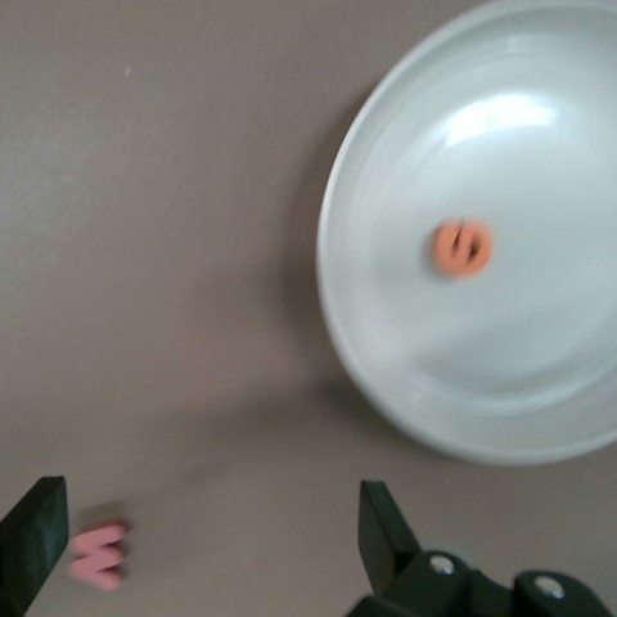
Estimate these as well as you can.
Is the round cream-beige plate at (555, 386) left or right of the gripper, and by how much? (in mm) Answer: Right by 164 millimetres.
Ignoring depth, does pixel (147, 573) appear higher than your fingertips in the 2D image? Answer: No.
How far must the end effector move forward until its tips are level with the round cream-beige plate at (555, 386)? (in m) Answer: 0.08 metres.
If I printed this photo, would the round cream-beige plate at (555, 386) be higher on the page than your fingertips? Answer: Yes.
